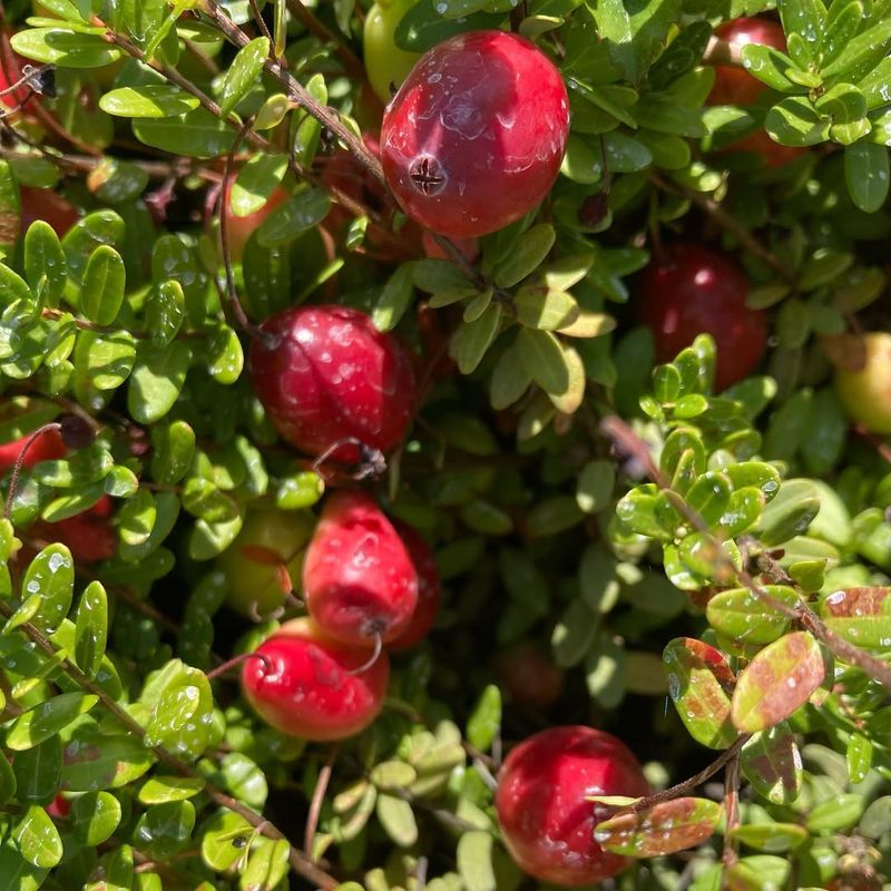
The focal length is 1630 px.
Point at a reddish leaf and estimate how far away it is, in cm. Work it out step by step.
Pixel: (661, 828)
Opposite edges: (597, 842), (722, 813)
Span in the image = √((722 - 597)² + (842 - 813)²) = 128 px
True span ≈ 1.1 cm
Depth = focal length × true span / span in the image = 1630 × 1.1 / 128 = 14.0 cm
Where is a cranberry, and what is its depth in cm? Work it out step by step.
Pixel: (475, 134)
Opposite edges: (428, 227), (524, 38)
Span in the image = √((524 - 428)² + (227 - 38)²) = 212 px
True span ≈ 1.8 cm
Depth = focal length × true span / span in the image = 1630 × 1.8 / 212 = 13.8 cm
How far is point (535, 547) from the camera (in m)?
0.187
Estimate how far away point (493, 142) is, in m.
0.140
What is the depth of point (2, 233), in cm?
15.1
